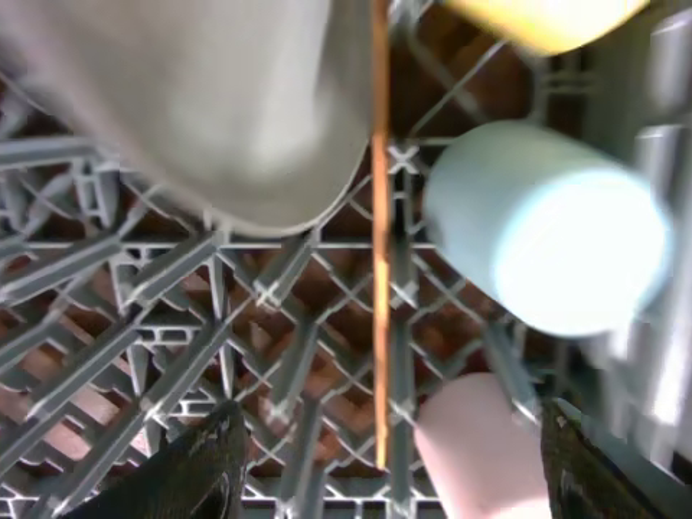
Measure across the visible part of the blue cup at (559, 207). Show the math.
True span ≈ 5.7 cm
Opposite edges: (495, 299), (599, 151)
Span in pixels = √((599 - 495)² + (299 - 151)²) = 181 px
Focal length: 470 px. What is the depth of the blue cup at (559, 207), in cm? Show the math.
Depth = focal length · true span / span in pixels = 470 · 5.7 / 181 = 14.8 cm
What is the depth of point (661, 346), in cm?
18.4
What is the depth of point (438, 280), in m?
0.264
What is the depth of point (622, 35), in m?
0.205
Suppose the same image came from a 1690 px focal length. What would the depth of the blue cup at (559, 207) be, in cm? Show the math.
Depth = focal length · true span / span in pixels = 1690 · 5.7 / 181 = 53.2 cm
